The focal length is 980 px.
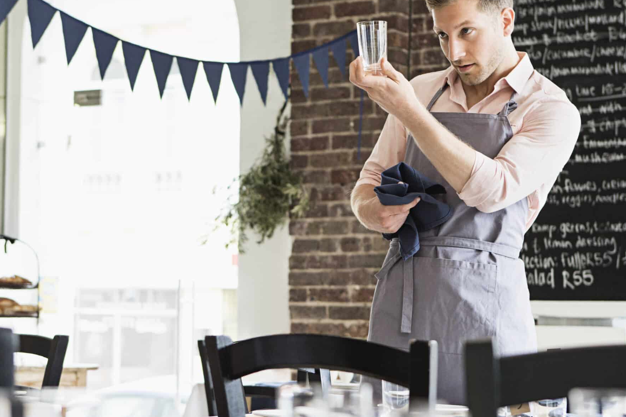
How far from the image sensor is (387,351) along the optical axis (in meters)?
1.26

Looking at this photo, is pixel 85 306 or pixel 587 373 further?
pixel 85 306

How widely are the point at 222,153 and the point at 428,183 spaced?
5.79 m

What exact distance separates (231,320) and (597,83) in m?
4.30

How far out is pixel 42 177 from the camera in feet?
17.8

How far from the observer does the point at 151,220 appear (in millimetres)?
8036

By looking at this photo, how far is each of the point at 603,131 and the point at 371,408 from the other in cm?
331

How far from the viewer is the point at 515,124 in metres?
2.09

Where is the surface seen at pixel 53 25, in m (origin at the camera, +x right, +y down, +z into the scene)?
(-1.44, -1.01, 5.44)

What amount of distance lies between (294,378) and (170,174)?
413cm

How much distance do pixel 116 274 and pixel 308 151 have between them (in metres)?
4.14

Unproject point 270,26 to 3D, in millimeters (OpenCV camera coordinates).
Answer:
(-193, -837, 4508)

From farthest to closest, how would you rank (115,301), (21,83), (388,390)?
(115,301) → (21,83) → (388,390)

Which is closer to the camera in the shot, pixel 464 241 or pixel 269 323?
pixel 464 241

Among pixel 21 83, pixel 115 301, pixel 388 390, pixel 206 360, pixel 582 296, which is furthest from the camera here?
pixel 115 301

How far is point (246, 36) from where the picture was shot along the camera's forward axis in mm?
4586

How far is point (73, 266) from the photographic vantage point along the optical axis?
223 inches

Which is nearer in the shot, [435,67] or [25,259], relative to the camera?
[435,67]

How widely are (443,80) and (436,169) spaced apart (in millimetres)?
248

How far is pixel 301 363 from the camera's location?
135cm

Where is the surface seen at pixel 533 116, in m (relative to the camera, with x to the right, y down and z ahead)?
(0.47, -0.19, 2.07)

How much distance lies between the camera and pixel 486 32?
2.04m

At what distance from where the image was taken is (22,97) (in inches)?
210
